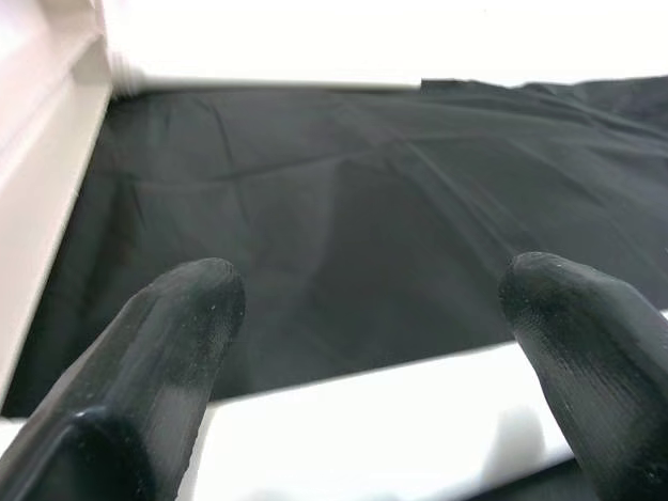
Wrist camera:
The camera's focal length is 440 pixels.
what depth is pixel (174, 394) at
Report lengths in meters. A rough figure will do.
Its depth is about 0.07 m.
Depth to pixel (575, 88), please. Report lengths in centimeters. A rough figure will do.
The camera is 65 cm from pixel (575, 88).
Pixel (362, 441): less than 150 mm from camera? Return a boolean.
True
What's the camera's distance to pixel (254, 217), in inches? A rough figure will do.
Roughly 10 in.
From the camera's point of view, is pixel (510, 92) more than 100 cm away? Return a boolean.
False
